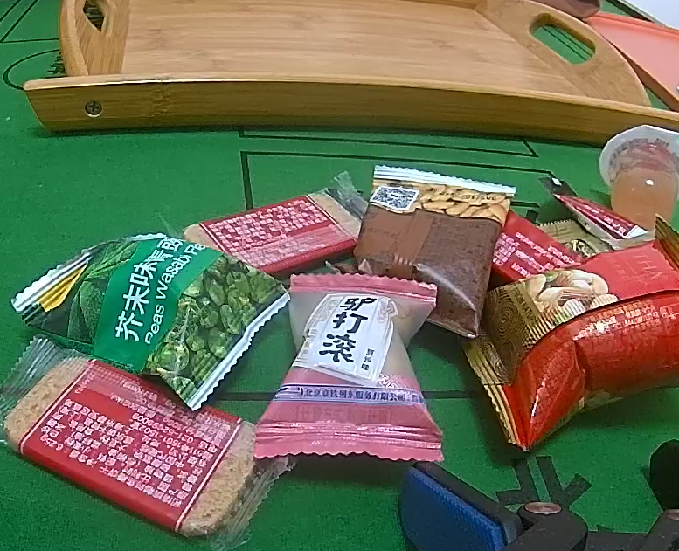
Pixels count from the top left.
real distance point x=113, y=515 to the pink candy pack seen at x=349, y=364:
2.7 in
deeper of the big red bag seen at x=608, y=347 and point x=418, y=164:
Point x=418, y=164
point x=599, y=345 camera distance:
6.7 in
real distance the green wasabi pea bag seen at x=161, y=307 to the red biscuit pack seen at x=130, y=444:
1.5 in
the green wasabi pea bag seen at x=161, y=307 z-depth:
6.7 in
sensor-to-pink candy pack seen at x=349, y=364 distance:
6.3 in
real distance point x=351, y=266 to the big red bag seen at x=608, y=347:
3.8 in
distance from camera to point x=2, y=69:
13.7 in
